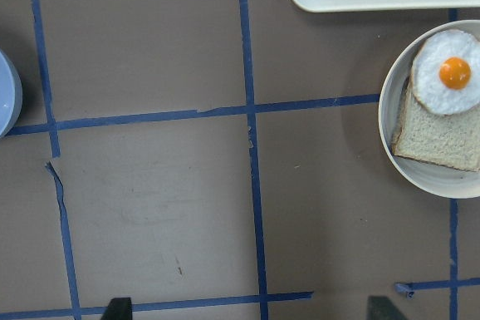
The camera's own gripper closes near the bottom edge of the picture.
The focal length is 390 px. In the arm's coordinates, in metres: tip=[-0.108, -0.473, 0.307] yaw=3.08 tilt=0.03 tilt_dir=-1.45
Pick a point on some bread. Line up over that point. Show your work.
Bread: pixel (427, 137)
Going straight down, the gripper lands at: (230, 194)
Offset right in the image ≈ 0.224 m
Offset up in the image ≈ 0.066 m
Image right, in the arm's axes = (cos(yaw), sin(yaw)) = (cos(3.08), sin(3.08)) = (-0.998, 0.062)
Image up, in the arm's axes = (-sin(yaw), cos(yaw)) = (-0.062, -0.998)
Move = offset right × image right + offset up × image up = 0.224 × (-0.998, 0.062) + 0.066 × (-0.062, -0.998) = (-0.228, -0.052) m
New position = tip + move = (-0.108, -0.473) + (-0.228, -0.052) = (-0.336, -0.525) m
Distance to move = √((-0.228)² + (-0.052)²) = 0.234 m
Already lined up (within 0.02 m)? 0.234 ≥ 0.02, so no
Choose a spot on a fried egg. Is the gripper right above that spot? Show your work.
Fried egg: pixel (445, 66)
Going straight down, the gripper lands at: (230, 194)
Offset right in the image ≈ 0.237 m
Offset up in the image ≈ 0.143 m
Image right, in the arm's axes = (cos(yaw), sin(yaw)) = (cos(3.08), sin(3.08)) = (-0.998, 0.062)
Image up, in the arm's axes = (-sin(yaw), cos(yaw)) = (-0.062, -0.998)
Move = offset right × image right + offset up × image up = 0.237 × (-0.998, 0.062) + 0.143 × (-0.062, -0.998) = (-0.245, -0.128) m
New position = tip + move = (-0.108, -0.473) + (-0.245, -0.128) = (-0.353, -0.601) m
Distance to move = √((-0.245)² + (-0.128)²) = 0.276 m
Lined up (within 0.02 m)? 0.276 ≥ 0.02, so no
